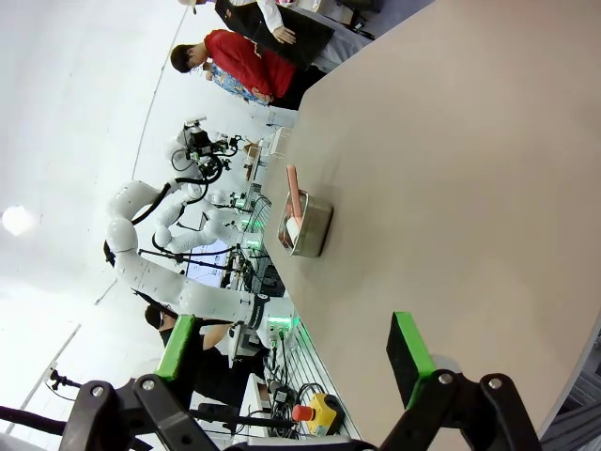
[INFO] closer to camera (the point at column 412, row 78 vs the point at column 527, row 29): point at column 527, row 29
[INFO] camera distance the point at column 149, row 151 minus the point at column 494, row 301 (feet): 12.3
[INFO] distance between the point at column 527, row 29 and the point at column 23, row 122 (feet): 17.3
[INFO] depth reading for the point at column 49, row 238 (feet): 12.6
[INFO] the point at column 23, row 122 camera distance (feet): 11.0
